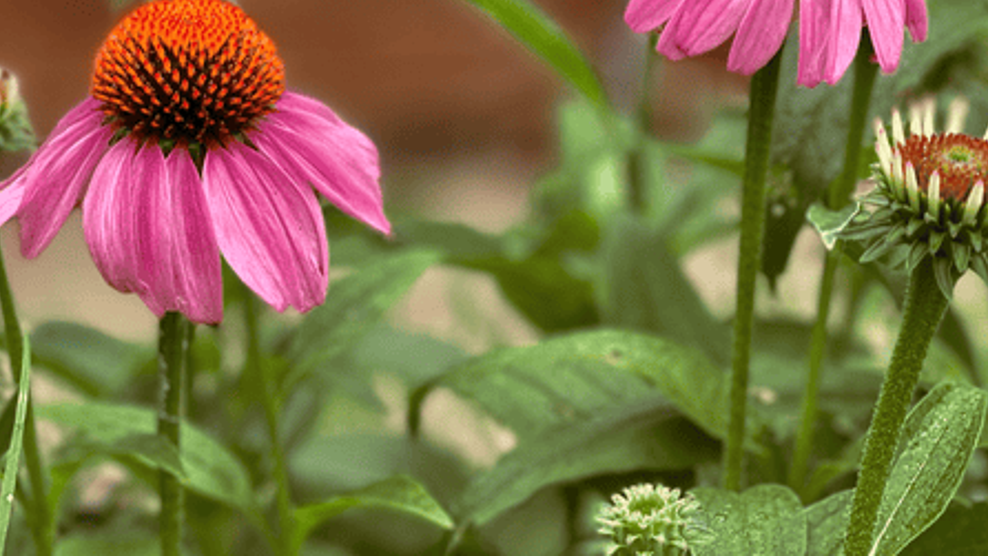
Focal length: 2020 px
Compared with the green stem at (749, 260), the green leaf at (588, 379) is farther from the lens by 9.1cm.
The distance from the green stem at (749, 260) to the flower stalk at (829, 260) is 3.5cm.
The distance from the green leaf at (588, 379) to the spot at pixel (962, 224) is 17.3cm.
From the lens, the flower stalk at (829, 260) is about 46.2cm away.
